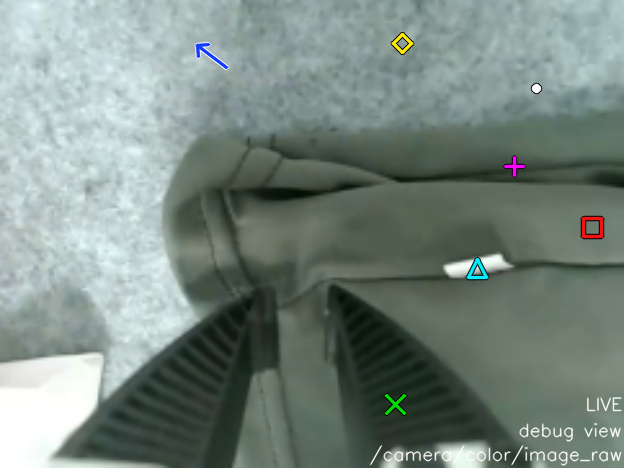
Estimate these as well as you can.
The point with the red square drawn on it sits 5.6in from the camera.
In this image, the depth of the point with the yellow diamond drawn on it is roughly 5.9in.
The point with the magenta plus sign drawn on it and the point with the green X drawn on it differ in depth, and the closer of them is the point with the green X drawn on it.
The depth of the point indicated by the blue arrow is 5.8in.
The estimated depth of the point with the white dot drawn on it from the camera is 6.1in.
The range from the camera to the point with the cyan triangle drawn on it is 5.7in.
